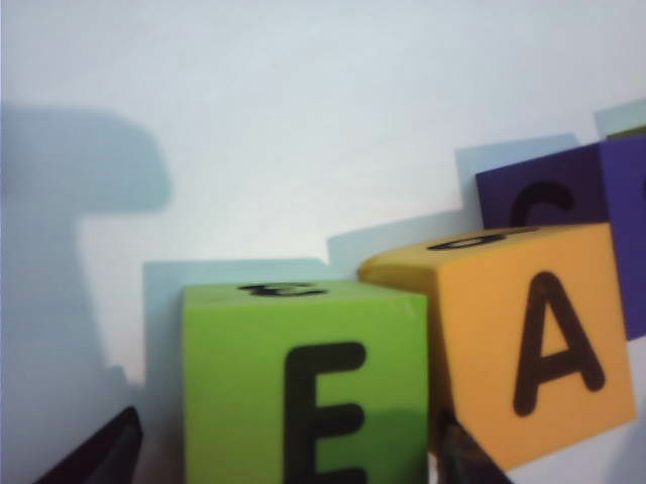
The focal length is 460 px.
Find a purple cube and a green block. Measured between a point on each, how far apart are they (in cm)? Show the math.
Purple cube: at (593, 182), depth ~ 11.4 cm
Green block: at (306, 380), depth ~ 8.9 cm
Offset in the image plane ~ 8.1 cm
Depth offset = 11.4 - 8.9 = 2.5 cm
Distance = sqrt(offset in the image plane**2 + depth offset**2) = sqrt(8.1**2 + 2.5**2) = 8.5 cm
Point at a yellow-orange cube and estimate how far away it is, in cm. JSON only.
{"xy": [528, 353], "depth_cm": 10.5}
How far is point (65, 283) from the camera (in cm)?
12.1
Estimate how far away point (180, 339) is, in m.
0.13
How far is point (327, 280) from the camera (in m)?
0.14
